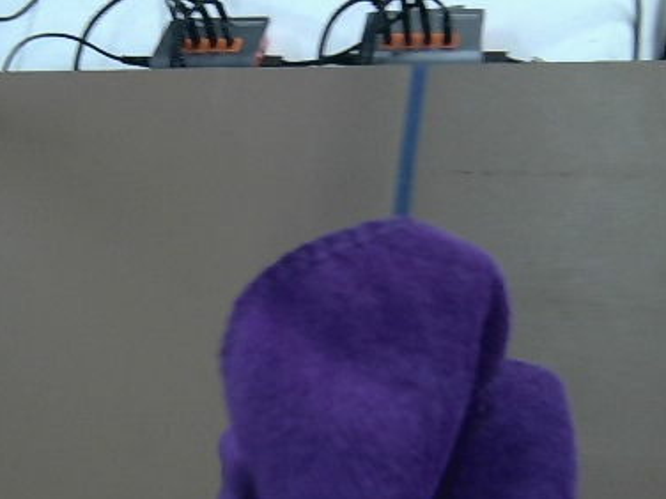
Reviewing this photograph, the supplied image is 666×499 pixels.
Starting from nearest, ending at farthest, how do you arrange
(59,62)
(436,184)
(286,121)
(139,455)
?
(139,455), (436,184), (286,121), (59,62)

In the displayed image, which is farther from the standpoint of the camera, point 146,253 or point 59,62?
point 59,62

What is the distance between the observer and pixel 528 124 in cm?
51.0

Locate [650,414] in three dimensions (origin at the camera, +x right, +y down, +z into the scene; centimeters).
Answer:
(16.1, 8.5, 43.1)

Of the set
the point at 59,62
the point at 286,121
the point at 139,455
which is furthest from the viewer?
the point at 59,62

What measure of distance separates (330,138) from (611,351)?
8.33 inches

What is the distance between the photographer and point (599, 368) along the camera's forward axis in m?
0.445

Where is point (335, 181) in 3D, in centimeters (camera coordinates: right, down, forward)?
(0.1, -4.3, 51.8)

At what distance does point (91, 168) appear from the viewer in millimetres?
557

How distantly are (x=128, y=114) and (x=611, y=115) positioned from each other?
31.4 cm

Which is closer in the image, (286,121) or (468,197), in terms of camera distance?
(468,197)

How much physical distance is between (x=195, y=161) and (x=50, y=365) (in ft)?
0.536

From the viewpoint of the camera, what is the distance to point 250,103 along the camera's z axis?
1.819ft

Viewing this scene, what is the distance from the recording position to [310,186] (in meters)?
0.521

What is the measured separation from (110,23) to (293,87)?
275 mm

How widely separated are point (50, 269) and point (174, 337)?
0.105m

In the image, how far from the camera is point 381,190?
510mm

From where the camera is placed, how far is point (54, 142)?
572 millimetres

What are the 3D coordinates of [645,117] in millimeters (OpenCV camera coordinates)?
(180, -76, 498)

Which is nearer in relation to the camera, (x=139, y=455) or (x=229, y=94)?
(x=139, y=455)

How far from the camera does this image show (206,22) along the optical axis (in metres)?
0.650

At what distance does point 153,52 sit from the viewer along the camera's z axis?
705 millimetres
